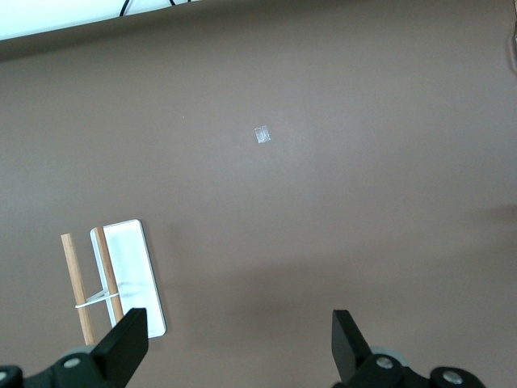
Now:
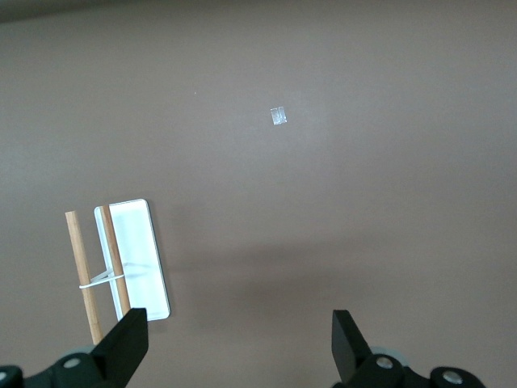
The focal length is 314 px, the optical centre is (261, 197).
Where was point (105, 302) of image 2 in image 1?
[101, 321]
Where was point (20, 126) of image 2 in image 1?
[18, 155]
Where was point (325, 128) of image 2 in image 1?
[307, 144]
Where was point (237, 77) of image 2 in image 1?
[221, 100]
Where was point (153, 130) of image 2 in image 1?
[144, 153]
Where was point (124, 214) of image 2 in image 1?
[119, 235]
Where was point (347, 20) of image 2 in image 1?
[322, 43]
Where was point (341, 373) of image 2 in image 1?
on the gripper
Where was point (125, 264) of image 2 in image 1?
[120, 283]
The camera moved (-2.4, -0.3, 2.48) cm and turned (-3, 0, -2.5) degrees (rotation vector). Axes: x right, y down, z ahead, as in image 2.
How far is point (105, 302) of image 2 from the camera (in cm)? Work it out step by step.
Match in image 1: (101, 321)
Lens distortion: small
With the camera's turn undone = (101, 321) rotated by (3, 0, 2.5) degrees = (99, 295)
Parallax in y = 295 - 302 = -7 px, too small to triangulate
Depth by eye ≈ 62.7 cm
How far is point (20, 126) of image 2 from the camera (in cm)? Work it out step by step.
Match in image 1: (18, 155)
Lens distortion: small
With the camera's turn undone = (18, 155) rotated by (3, 0, 2.5) degrees = (18, 127)
Parallax in x = 18 - 20 = -2 px, too small to triangulate
Depth by eye ≈ 60.7 cm
